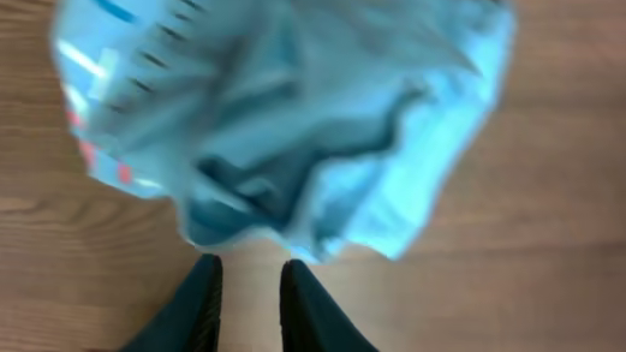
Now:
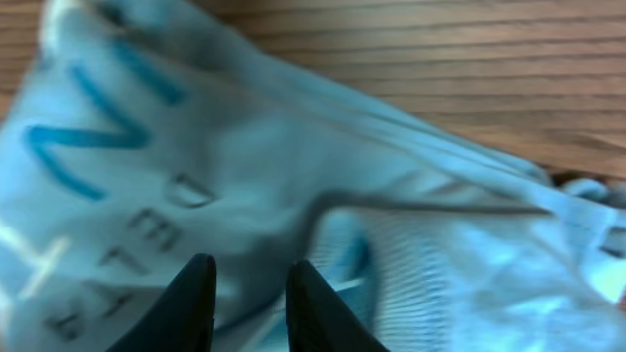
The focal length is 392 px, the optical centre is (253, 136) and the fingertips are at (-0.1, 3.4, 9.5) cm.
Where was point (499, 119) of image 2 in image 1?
out of view
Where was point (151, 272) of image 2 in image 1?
[170, 66]
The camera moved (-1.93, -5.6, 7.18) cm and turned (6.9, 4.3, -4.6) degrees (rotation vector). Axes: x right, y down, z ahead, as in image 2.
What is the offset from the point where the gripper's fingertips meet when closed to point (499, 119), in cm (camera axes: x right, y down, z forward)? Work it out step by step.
In image 1: out of view, so can't triangulate
Depth by eye: about 14.9 cm
Right of the camera = (x - centre x) * depth / focal length = (499 - 253) * 14.9 / 392 = 9.4 cm
Down from the camera = (y - centre y) * depth / focal length = (119 - 136) * 14.9 / 392 = -0.6 cm
From the fingertips = (right, down, depth) - fingertips = (9.4, -0.6, 14.9) - (-0.1, 3.4, 9.5) = (9.5, -4.0, 5.4) cm
Would the fingertips close on that exact spot? no
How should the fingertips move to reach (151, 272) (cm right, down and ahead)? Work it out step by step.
In image 1: (170, 66)
Lens distortion: small
Corrected for the turn = (170, 66) rotated by (-6.9, -4.3, 4.6) degrees = (144, 105)
Disparity in y = 105 - 272 = -167 px
Pixels from centre = 105 - 136 = -31 px
Depth = (focal length * move down - pixels from centre * move ahead) / disparity = (392 * (-5.6) - (-31) * 7.18) / (-167) = (-2195.2 - (-222.58)) / (-167) = -1972.62 / (-167) = 11.8 cm
Right of the camera = (x - centre x) * depth / focal length = (151 - 253) * 11.8 / 392 = -3.1 cm
Down from the camera = (y - centre y) * depth / focal length = (272 - 136) * 11.8 / 392 = 4.1 cm
From the fingertips = (right, down, depth) - fingertips = (-3.1, 4.1, 11.8) - (-0.1, 3.4, 9.5) = (-3.0, 0.7, 2.3) cm
Would the fingertips close on that exact spot? no
